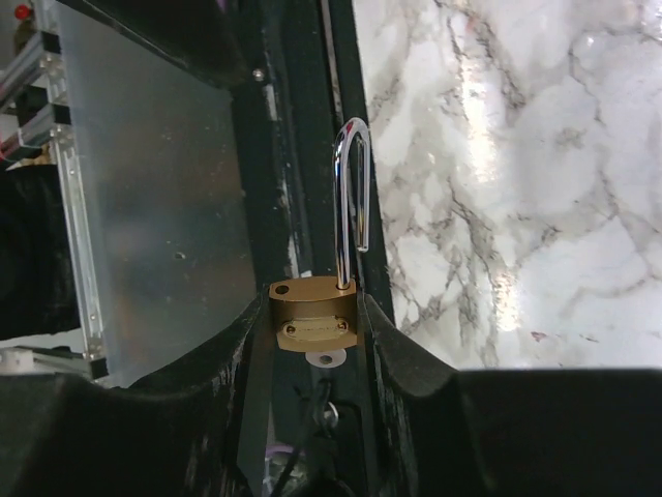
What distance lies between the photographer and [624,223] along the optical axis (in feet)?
0.786

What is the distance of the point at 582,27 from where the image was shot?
0.793ft

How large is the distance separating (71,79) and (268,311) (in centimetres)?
72.1

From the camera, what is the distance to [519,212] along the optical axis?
0.897 ft

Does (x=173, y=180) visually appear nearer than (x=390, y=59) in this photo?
No

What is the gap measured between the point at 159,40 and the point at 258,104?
0.984ft

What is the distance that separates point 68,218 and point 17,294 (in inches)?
10.07

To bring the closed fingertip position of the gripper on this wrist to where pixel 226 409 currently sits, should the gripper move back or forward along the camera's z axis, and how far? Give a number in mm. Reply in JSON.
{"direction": "back", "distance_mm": 68}

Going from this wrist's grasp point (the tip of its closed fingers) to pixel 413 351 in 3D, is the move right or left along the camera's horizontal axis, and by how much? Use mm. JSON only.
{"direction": "right", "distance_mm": 24}

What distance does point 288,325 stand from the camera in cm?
13.8

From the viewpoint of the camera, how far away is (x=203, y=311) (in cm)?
49.3

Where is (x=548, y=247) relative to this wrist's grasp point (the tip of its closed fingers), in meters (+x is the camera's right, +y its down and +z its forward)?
(0.147, -0.021, 0.116)

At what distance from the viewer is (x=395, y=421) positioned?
0.067 meters

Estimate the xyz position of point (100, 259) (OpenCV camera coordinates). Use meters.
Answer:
(-0.374, 0.014, 0.647)

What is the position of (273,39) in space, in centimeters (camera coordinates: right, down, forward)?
(-5.7, -20.1, 38.5)

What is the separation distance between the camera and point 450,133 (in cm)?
29.5

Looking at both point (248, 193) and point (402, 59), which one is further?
point (248, 193)

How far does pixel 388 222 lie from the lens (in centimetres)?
33.3

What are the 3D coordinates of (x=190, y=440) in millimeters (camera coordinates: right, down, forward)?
(-22, 29, 61)

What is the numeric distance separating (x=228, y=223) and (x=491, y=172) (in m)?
0.283

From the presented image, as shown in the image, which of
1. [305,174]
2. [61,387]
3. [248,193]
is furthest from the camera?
[248,193]

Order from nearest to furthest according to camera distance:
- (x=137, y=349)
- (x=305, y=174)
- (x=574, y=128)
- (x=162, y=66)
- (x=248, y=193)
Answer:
(x=574, y=128) < (x=305, y=174) < (x=248, y=193) < (x=162, y=66) < (x=137, y=349)

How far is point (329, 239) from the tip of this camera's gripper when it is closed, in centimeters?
22.5

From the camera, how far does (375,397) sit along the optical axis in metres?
0.095

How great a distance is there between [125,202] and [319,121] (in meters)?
0.361

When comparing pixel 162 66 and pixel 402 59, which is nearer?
pixel 402 59

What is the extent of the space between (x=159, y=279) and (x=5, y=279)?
0.488m
